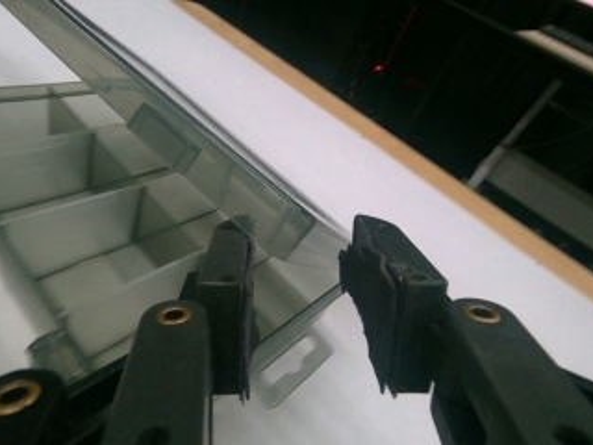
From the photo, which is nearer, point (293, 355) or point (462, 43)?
point (293, 355)

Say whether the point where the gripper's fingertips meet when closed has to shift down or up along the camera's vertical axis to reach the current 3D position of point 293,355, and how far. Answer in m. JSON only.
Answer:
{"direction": "down", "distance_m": 0.048}

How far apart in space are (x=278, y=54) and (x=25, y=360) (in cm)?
154.4

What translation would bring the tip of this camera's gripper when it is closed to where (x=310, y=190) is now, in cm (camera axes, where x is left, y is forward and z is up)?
(-1.0, 20.8, 3.2)

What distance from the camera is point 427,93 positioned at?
1.487 m

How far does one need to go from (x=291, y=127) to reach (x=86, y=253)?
24.6 centimetres

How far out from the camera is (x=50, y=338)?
0.127 meters

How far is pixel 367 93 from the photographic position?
80.23 inches

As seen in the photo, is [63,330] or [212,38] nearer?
[63,330]

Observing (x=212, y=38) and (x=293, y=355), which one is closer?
(x=293, y=355)

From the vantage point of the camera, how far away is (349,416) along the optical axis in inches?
7.58

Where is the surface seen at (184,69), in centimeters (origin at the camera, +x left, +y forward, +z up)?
(11.3, 39.7, 15.4)

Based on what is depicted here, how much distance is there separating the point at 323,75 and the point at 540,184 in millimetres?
902

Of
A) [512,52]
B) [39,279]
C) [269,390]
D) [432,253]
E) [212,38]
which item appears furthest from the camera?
[512,52]

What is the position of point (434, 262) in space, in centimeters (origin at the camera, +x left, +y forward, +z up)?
(-10.3, 31.2, -3.0)

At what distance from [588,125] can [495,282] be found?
59.50 inches

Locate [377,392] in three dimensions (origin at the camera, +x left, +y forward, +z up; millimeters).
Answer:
(-41, 208, -87)

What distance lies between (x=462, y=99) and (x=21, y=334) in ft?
6.230

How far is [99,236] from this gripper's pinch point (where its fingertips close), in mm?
125

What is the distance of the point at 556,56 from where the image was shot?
3.105 feet

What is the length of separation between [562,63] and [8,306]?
1.122 metres

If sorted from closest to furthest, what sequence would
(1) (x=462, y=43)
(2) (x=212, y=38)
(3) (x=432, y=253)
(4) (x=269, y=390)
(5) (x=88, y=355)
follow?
(5) (x=88, y=355)
(4) (x=269, y=390)
(3) (x=432, y=253)
(2) (x=212, y=38)
(1) (x=462, y=43)

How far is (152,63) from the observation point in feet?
1.252

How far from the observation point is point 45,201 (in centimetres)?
21.3

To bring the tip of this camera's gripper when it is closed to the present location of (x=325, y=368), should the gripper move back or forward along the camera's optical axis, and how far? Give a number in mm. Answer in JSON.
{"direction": "forward", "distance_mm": 94}

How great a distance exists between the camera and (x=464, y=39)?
4.527ft

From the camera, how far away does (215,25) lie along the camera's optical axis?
58.0 cm
